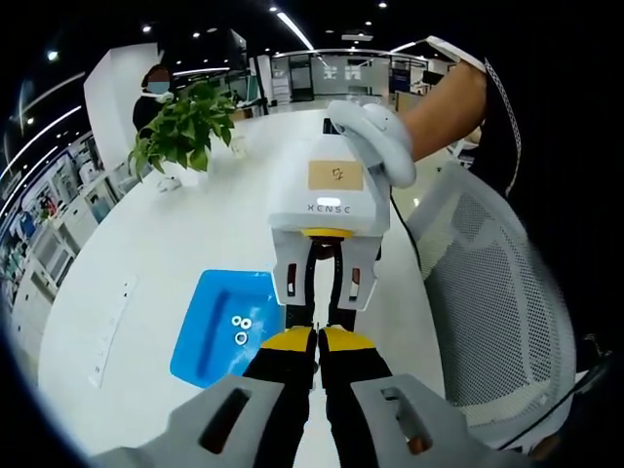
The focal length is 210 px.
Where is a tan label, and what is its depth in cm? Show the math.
Location: (326, 175)
Edges: (308, 175), (362, 175)
Span in pixels = 362 - 308 = 54 px
Physical span: about 2.5 cm
Depth = focal length * physical span / span in pixels = 210 * 2.5 / 54 = 9.7 cm
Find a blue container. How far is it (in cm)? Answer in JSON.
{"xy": [207, 353], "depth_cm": 22.6}
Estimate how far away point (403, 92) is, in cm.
388.6
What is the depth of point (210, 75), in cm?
396.4
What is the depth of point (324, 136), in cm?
10.0
